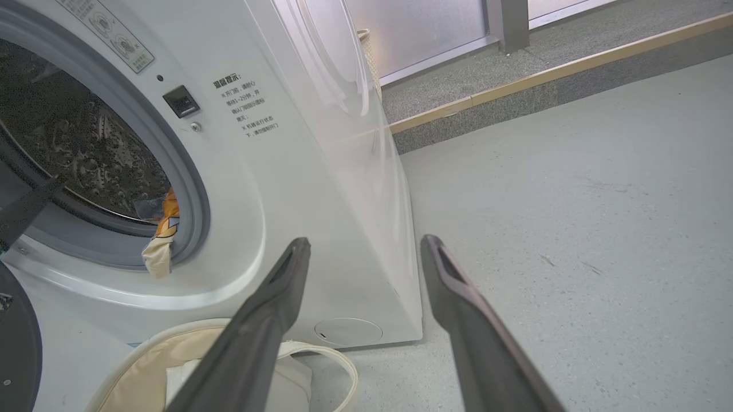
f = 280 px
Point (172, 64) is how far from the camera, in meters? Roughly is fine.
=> About 0.21 m from the camera.
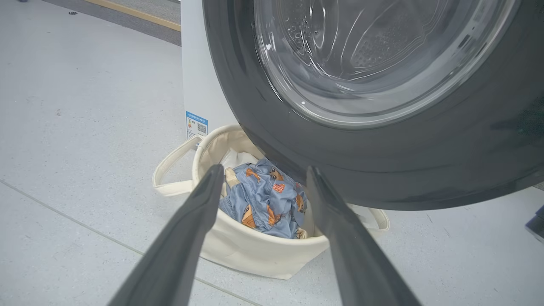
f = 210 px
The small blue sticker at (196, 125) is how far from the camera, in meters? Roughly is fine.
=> About 0.58 m from the camera.
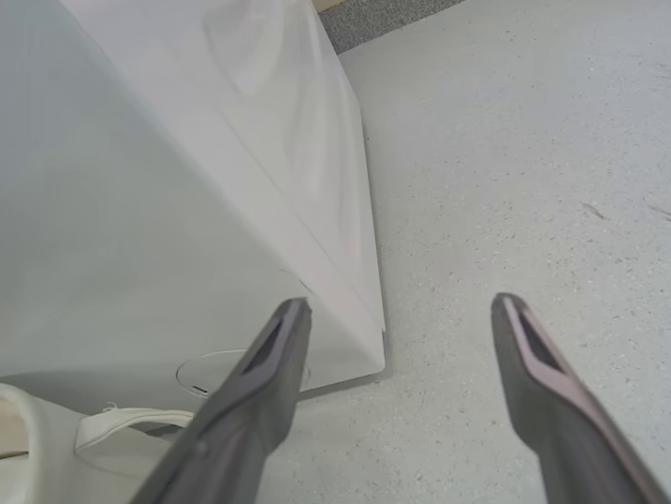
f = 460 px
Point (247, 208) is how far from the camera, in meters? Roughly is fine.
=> About 0.27 m from the camera.
